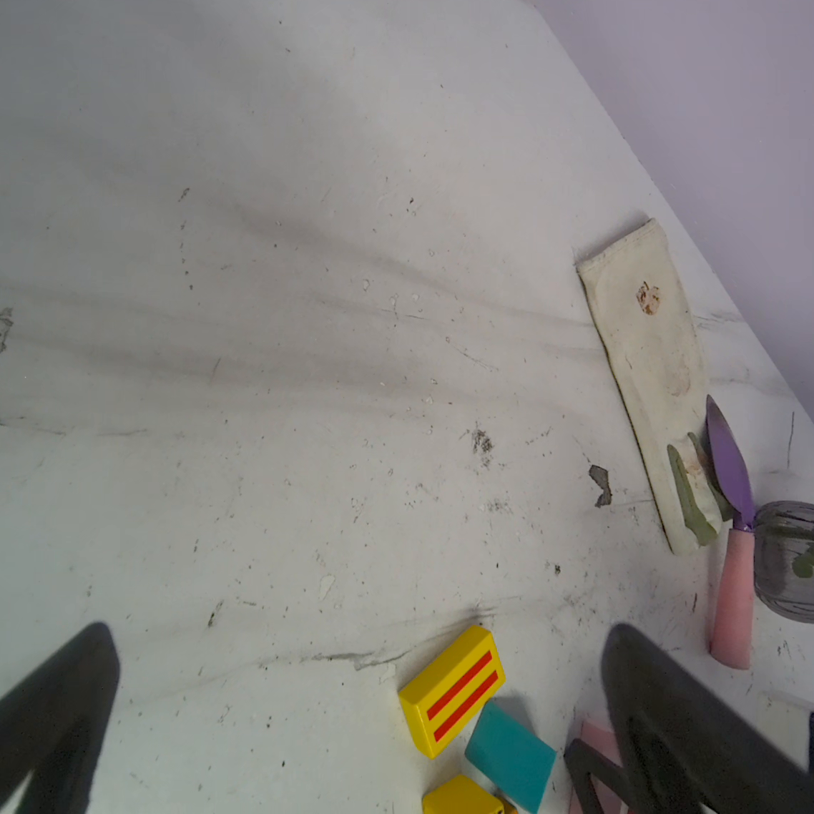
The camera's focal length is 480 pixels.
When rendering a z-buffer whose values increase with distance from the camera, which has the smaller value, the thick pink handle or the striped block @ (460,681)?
The striped block
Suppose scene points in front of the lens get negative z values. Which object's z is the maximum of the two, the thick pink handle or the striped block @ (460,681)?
The striped block
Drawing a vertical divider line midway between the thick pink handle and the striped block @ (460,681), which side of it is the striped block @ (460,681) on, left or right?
Left
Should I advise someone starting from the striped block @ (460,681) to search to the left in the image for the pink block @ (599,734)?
No
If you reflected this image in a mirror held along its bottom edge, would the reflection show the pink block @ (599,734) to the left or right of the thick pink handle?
Left
